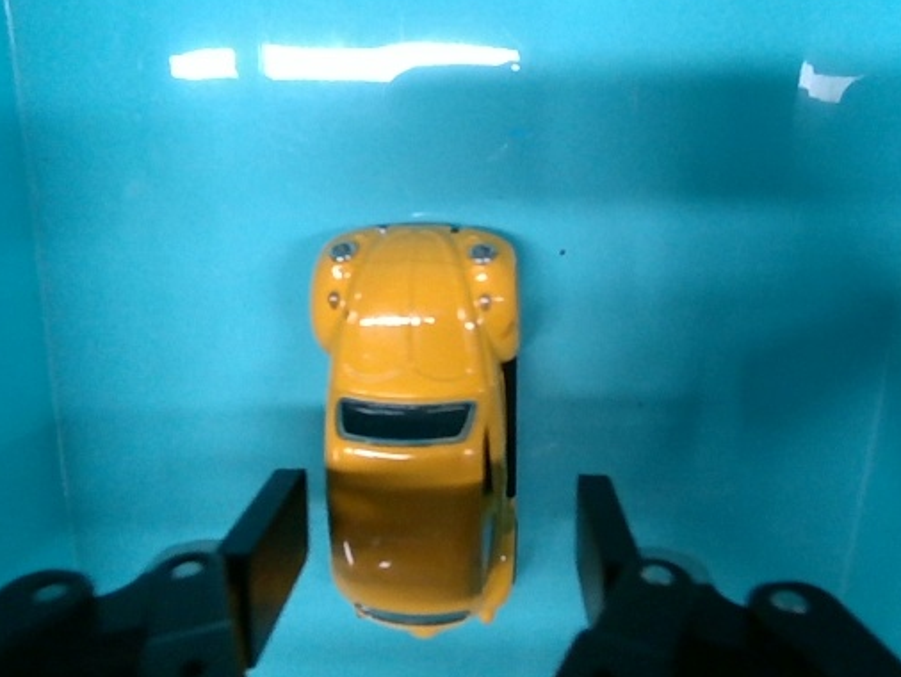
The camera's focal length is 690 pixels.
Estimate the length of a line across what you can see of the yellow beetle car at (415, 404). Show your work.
Physical size ≈ 9.5 cm
Edges: (415, 225), (415, 635)
Size in the image = 635 - 225 = 410 px
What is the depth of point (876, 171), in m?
0.162
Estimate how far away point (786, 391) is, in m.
0.177
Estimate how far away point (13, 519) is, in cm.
17.5
